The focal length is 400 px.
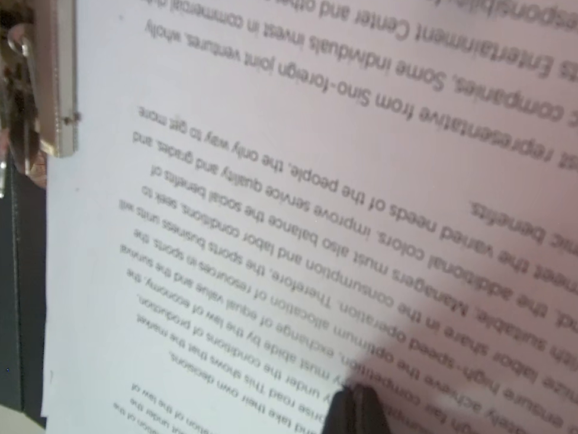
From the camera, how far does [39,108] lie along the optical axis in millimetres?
117

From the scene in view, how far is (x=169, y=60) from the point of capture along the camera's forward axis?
9.3 cm

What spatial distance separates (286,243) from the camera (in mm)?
93

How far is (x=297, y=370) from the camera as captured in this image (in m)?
0.105

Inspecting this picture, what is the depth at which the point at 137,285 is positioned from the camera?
4.92 inches

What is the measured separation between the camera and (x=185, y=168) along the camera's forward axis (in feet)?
0.332

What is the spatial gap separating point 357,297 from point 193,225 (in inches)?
1.78

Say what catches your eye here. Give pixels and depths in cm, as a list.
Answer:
- metal clip [29,8]: 10.8 cm

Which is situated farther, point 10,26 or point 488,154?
point 10,26

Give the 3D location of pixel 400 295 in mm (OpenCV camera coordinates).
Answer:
(24, 15, 83)

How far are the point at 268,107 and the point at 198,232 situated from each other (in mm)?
38

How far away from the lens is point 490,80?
0.196 feet

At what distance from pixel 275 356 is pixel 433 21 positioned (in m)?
0.083

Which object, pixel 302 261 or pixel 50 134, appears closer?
pixel 302 261

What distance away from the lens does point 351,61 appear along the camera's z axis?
0.232 ft

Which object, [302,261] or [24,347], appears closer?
[302,261]

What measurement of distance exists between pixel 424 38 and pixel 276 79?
30 millimetres

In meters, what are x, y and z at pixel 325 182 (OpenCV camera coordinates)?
(0.008, -0.007, 0.082)
